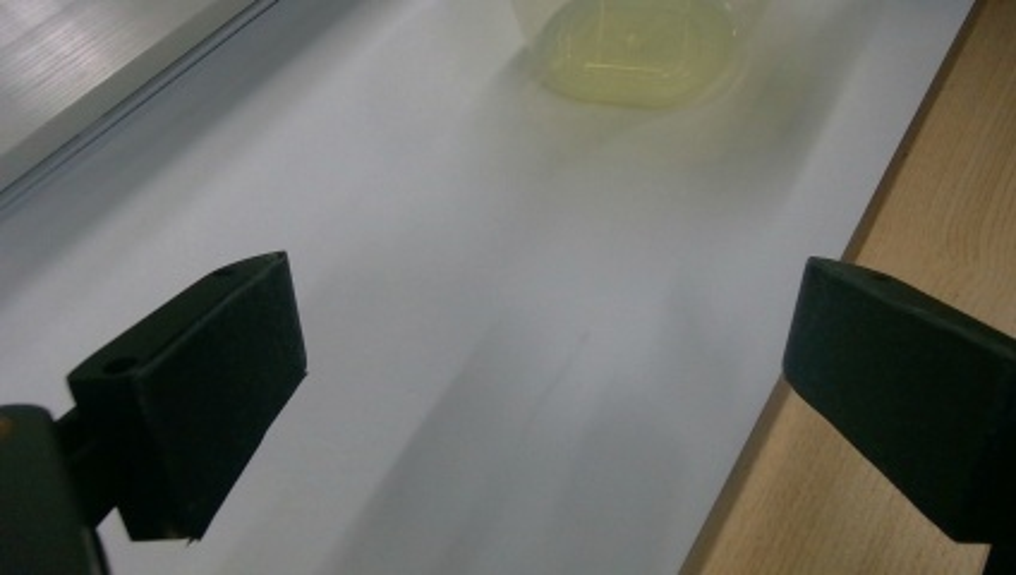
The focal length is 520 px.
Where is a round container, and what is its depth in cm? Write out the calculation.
Pixel: (640, 49)
Endpoints: (533, 55), (736, 55)
Apparent span = 736 - 533 = 203 px
Physical span: about 7.3 cm
Distance from the camera = focal length * physical span / apparent span = 520 * 7.3 / 203 = 18.7 cm
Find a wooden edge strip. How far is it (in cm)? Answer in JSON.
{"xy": [935, 202], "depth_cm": 16.1}
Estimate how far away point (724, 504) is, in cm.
12.0
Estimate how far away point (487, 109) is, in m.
0.186
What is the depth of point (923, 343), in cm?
6.2
